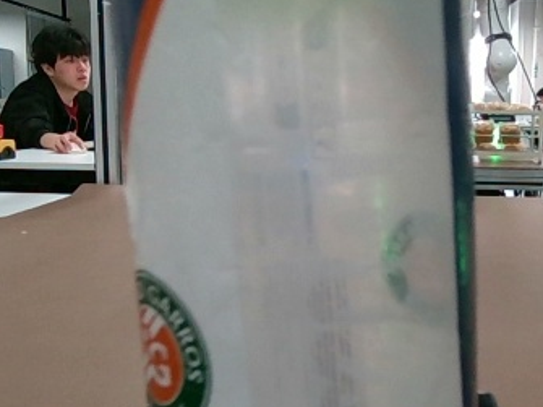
Q1. Please tell me whether the spot at <28, 373> or the spot at <274, 341> is farther from the camera. Reply in plain English.
A1. The spot at <28, 373>, by depth.

Q2. How far apart, point to point, are the spot at <265, 49> and the spot at <517, 328>? Reply in plain English.
A2. Roughly 41.3 cm in a straight line.

Q3. I want to know how far the spot at <179, 33> is from the camera. Reply in plain English.
A3. Around 10.3 cm.

Q4. How far do you reckon the spot at <360, 257> is from the spot at <28, 373>? Reply in plain English.
A4. ~35.1 cm

Q5. whats closer to the camera the spot at <517, 328> or the spot at <250, 205>
Reply in plain English.
A5. The spot at <250, 205> is nearer the lens.

Q6. distance camera the spot at <360, 257>
Reply in plain English.
A6. Its depth is about 10.2 cm.

